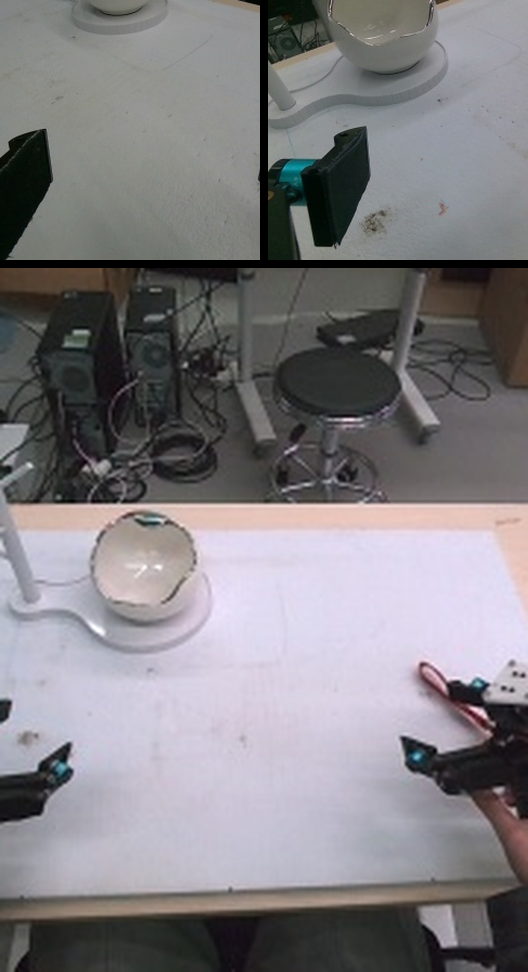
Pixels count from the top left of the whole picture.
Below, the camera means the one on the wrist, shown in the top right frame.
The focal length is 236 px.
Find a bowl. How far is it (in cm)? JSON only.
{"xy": [384, 32], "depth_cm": 34.8}
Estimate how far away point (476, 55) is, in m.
0.366
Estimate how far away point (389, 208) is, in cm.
19.6
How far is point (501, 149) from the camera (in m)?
0.229
